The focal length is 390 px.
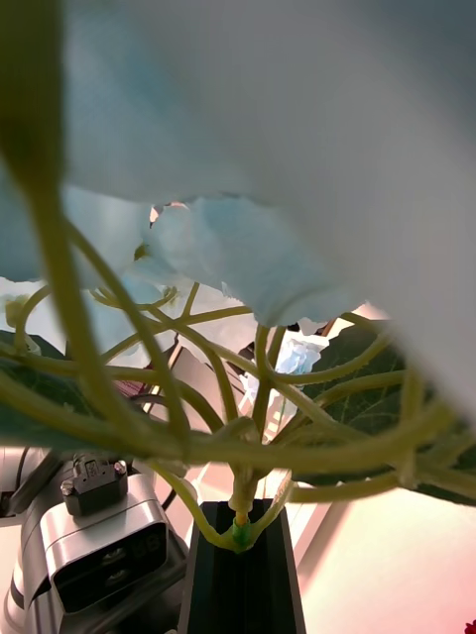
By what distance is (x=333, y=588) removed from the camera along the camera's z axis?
0.500 m

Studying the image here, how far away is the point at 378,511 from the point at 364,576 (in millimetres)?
77

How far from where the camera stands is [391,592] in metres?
0.433

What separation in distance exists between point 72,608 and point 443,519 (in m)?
0.424

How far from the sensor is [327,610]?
49.1 centimetres

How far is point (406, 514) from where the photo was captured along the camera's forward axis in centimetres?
46.8

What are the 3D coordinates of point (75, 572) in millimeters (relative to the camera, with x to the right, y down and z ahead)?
(-53, 85, 130)

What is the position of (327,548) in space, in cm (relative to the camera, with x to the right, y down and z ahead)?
(13.4, 32.6, 54.7)

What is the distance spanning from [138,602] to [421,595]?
0.374m

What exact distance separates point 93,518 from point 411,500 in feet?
1.482

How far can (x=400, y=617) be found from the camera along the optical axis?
0.410 metres

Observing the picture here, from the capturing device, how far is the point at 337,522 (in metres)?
0.555

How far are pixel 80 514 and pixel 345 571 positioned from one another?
1.596 feet

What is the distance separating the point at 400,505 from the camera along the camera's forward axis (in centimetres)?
48.2

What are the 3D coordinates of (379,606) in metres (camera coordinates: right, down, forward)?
(0.165, 0.327, 0.436)

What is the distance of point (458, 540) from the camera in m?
0.400

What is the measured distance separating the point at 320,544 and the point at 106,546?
1.722ft

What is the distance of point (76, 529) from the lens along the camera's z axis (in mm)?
136
